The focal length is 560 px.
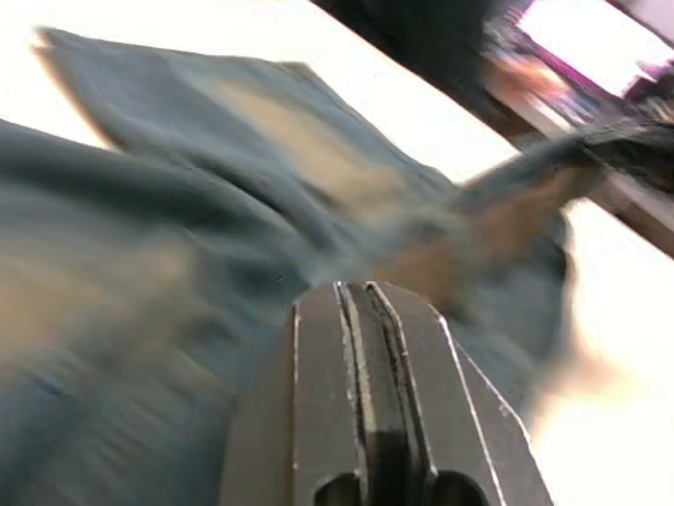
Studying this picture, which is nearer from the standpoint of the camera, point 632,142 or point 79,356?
point 79,356

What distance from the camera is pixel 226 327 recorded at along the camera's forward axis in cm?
21.4

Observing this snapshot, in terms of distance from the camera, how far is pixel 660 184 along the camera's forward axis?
12.58 inches

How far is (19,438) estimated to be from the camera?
146 millimetres

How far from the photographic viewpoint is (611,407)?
0.31 metres

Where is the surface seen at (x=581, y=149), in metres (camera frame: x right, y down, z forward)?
(0.134, -0.057, 0.308)

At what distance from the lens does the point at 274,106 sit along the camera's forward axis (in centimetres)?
40.3

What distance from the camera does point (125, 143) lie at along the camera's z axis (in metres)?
0.27

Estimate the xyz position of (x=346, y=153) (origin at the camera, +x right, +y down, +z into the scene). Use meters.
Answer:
(0.006, -0.072, 0.404)

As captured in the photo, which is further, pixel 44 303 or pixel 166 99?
pixel 166 99

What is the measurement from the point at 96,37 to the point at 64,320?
0.748ft

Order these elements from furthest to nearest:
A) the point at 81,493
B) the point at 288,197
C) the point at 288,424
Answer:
the point at 288,197
the point at 81,493
the point at 288,424

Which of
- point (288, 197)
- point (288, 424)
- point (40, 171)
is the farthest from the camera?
point (288, 197)

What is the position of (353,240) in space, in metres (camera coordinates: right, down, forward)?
(0.008, -0.006, 0.297)

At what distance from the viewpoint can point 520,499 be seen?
0.06m

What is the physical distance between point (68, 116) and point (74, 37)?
8.6 centimetres

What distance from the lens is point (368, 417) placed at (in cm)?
6.1

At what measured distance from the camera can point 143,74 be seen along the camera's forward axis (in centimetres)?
33.0

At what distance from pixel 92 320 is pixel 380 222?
7.23 inches

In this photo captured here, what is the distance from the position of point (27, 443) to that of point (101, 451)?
1.9cm

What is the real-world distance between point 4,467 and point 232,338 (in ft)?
0.29

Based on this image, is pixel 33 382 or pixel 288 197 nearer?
pixel 33 382

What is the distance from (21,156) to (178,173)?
0.221ft
